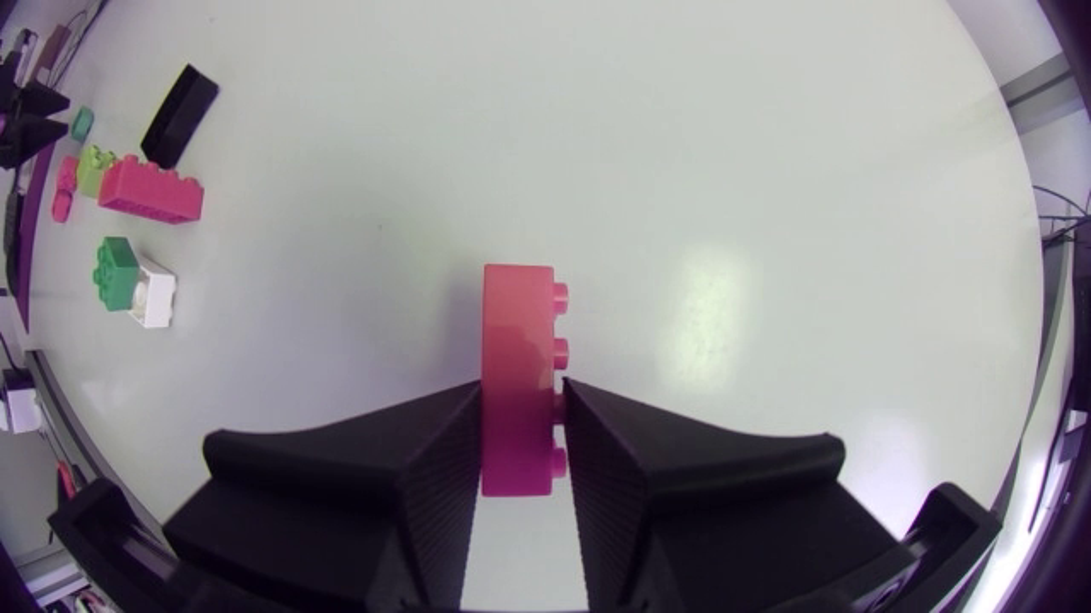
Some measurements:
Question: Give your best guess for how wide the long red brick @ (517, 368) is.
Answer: 0.9 inches

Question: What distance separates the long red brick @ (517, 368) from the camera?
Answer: 4.7 inches

